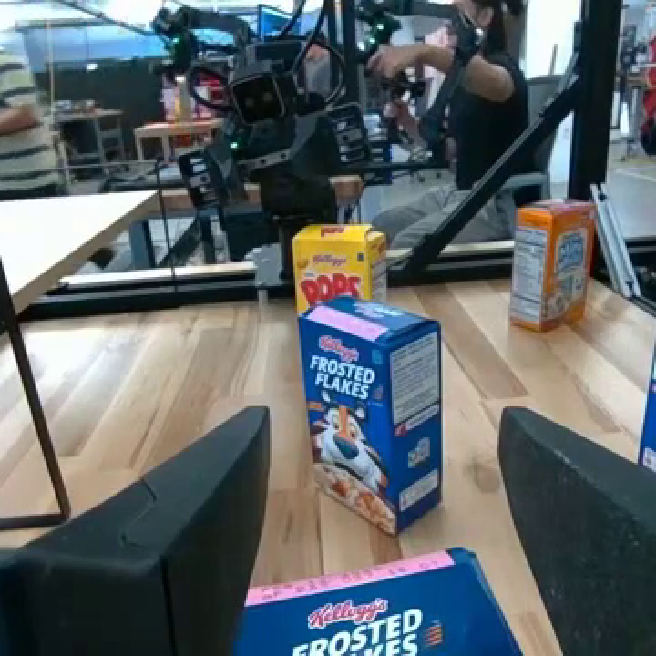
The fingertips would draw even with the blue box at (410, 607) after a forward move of 1.0 cm.
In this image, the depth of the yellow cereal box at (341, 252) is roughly 45.5 cm.
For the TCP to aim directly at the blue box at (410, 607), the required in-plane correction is 0.6 cm right and 5.2 cm down.
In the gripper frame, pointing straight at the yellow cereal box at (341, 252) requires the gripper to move down.
